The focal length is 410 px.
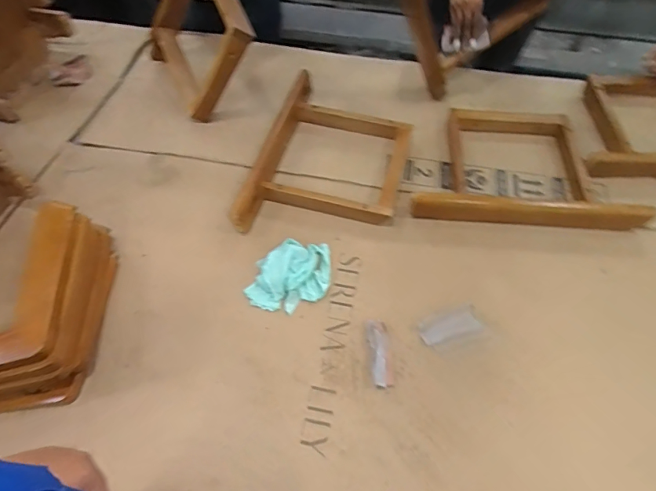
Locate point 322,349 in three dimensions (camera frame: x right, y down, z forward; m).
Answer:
(-0.010, 0.193, 0.765)

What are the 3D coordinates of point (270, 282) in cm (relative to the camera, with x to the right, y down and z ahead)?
(-11.4, 7.3, 81.7)

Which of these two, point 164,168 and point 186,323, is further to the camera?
point 164,168

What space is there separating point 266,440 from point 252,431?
28 millimetres

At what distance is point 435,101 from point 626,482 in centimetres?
90.4

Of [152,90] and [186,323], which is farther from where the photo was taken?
[152,90]

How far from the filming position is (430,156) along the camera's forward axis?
3.297 feet

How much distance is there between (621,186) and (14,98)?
162.4 centimetres

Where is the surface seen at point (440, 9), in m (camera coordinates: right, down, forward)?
(0.307, -0.646, 1.129)

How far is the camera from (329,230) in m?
0.88

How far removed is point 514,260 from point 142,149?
96.8cm

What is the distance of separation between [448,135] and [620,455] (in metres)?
0.74

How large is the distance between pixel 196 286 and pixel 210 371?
0.587 ft

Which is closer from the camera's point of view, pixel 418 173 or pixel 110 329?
pixel 110 329

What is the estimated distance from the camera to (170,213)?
93.3cm

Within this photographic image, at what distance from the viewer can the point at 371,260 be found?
853 millimetres

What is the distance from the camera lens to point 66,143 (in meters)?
1.08

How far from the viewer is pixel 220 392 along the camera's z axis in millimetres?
728

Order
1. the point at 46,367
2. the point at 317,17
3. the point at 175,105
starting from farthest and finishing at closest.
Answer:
the point at 317,17 > the point at 175,105 > the point at 46,367

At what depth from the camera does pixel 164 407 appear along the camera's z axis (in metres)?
0.71

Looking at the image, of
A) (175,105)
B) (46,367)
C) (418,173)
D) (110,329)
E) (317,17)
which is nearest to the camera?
(46,367)

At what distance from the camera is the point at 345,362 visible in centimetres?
74.9

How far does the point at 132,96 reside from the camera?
45.50 inches
